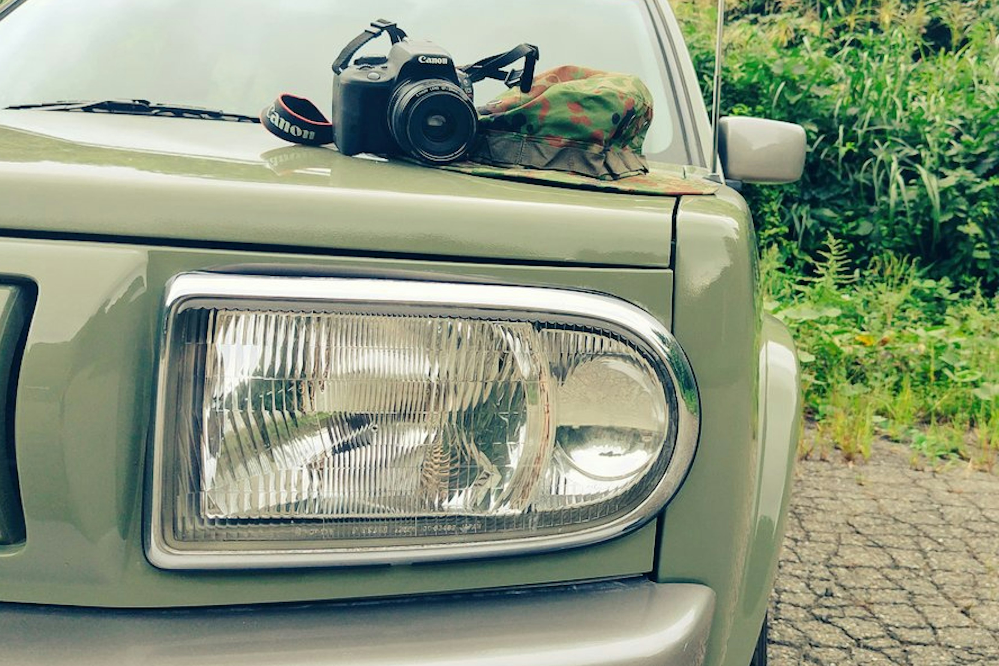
Estimate the actual length of the chrome trim strip. Answer in meters. No need to be exact. 0.4 metres.
For a 0.03 metres opening, is the camera lens narrow enough? No
Which lies at a shorter distance from the camera: the chrome trim strip or the camera lens? The chrome trim strip, by the look of it.
I need the length of the headlight. Answer in meters. No need to be exact. Approximately 0.4 metres.
